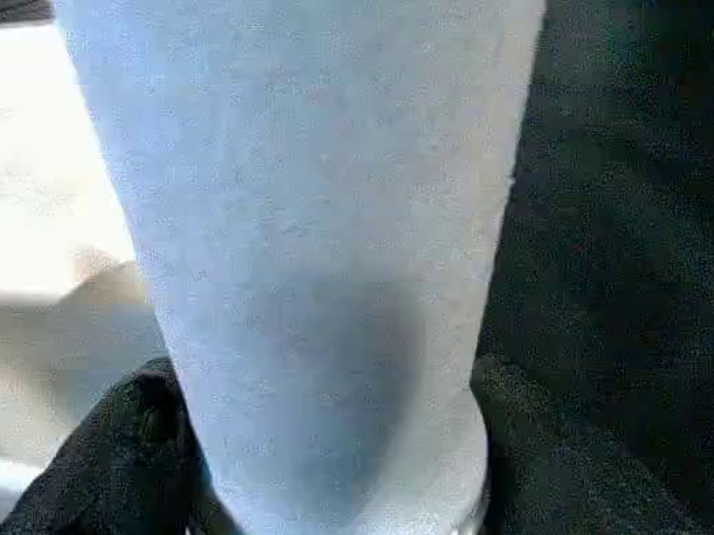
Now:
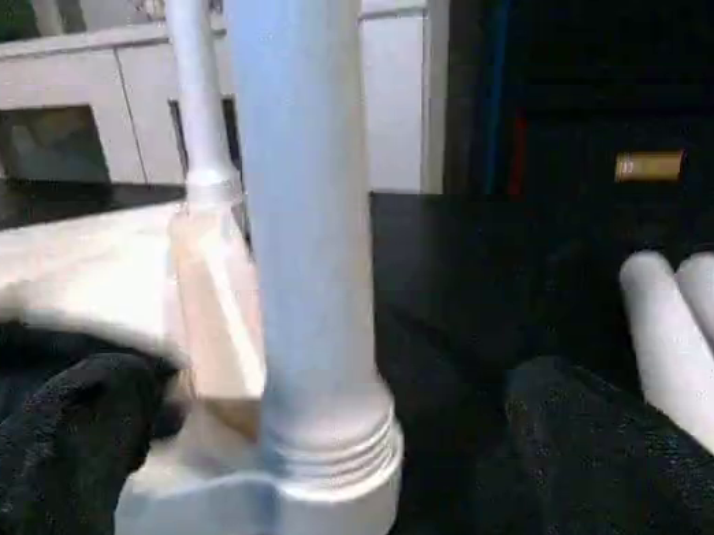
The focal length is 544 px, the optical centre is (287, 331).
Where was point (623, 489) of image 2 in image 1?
on the gripper
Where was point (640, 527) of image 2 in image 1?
on the gripper
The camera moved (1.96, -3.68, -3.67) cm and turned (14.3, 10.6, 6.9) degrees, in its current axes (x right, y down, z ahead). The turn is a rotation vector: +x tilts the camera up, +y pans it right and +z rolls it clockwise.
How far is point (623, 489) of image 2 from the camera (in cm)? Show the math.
Same point in image 1: it moves with the camera, so can't triangulate
Estimated depth ≈ 6.9 cm
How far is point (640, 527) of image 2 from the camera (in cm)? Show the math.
Same point in image 1: it moves with the camera, so can't triangulate
Estimated depth ≈ 6.5 cm
